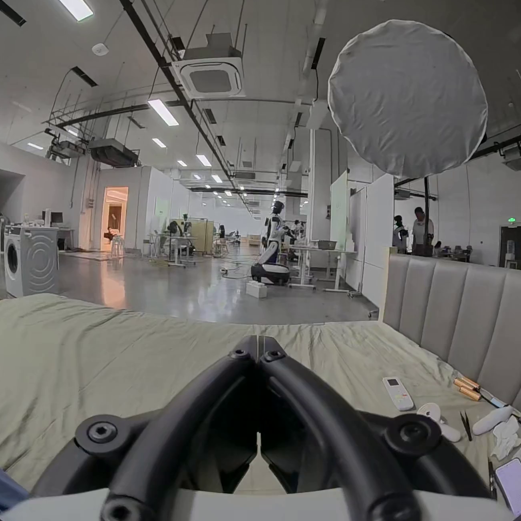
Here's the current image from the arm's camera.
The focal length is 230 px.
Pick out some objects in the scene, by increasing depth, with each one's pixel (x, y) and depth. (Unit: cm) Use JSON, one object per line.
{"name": "white remote control", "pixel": [399, 395], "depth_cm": 42.6}
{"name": "white plastic device", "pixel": [211, 77], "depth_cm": 276.1}

